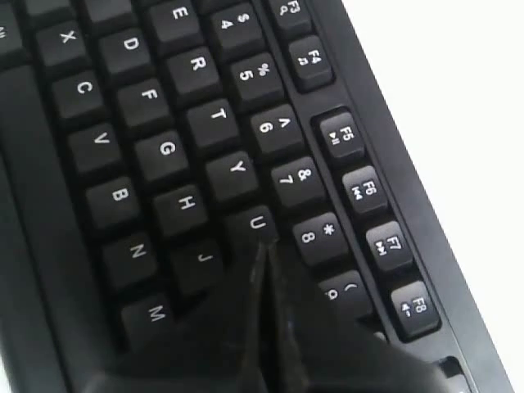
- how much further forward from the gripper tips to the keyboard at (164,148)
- 2.5 cm
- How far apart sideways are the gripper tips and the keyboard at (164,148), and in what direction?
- left: 3.3 cm
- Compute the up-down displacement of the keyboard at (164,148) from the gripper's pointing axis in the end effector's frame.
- up: 3.8 cm
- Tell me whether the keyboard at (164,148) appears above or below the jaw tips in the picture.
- above
